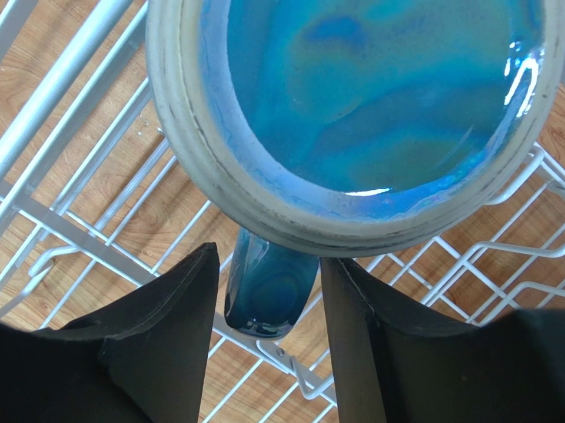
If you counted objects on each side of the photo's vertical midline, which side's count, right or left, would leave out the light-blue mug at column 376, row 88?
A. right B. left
B.
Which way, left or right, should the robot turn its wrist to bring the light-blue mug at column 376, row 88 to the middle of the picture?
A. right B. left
A.
